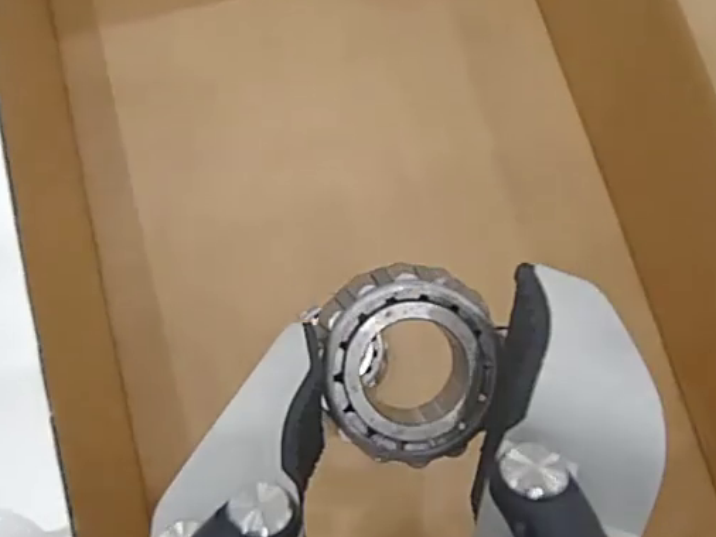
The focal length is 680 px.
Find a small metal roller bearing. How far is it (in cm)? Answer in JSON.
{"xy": [381, 298], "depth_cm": 12.6}
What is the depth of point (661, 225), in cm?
23.9
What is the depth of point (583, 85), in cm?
26.4
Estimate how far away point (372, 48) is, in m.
0.273
